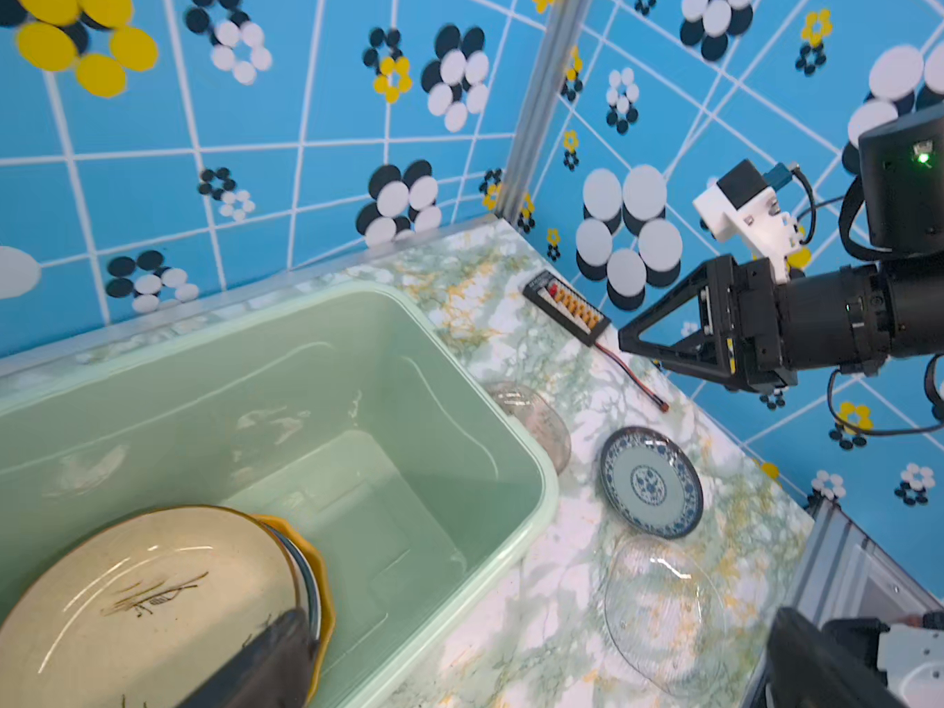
Q1. If this photo were mirrored left to right, would the part of the pale green plastic bin at (311, 413) end up on the right half?
A1. yes

Q2. Turning the picture 90 degrees clockwise into portrait, which half would hold the pale green plastic bin at (311, 413), the top or bottom?
A2. top

